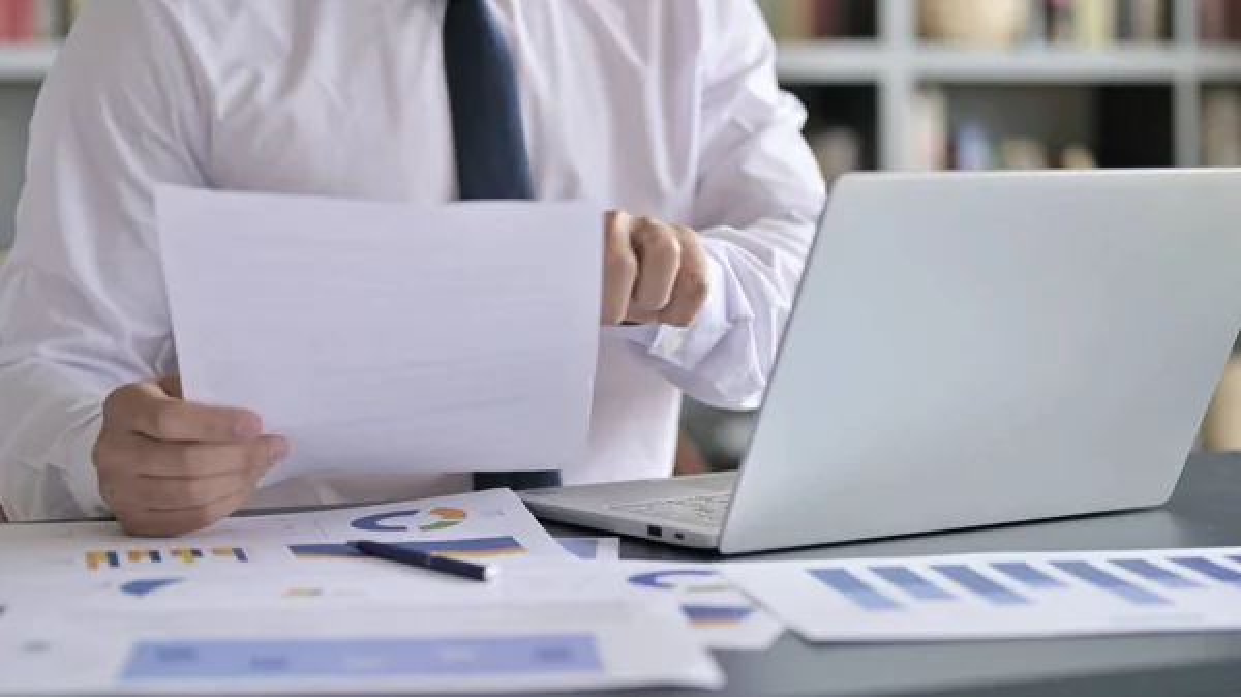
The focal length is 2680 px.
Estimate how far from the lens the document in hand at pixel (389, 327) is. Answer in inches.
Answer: 64.8 inches
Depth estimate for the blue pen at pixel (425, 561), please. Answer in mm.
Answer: 1580 millimeters
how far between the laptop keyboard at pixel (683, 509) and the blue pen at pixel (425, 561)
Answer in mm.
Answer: 242 millimeters
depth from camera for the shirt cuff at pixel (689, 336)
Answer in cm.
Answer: 205.0 centimeters
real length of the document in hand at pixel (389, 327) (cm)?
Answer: 26.5 centimeters
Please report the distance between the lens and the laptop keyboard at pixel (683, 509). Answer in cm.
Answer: 176.3 centimeters
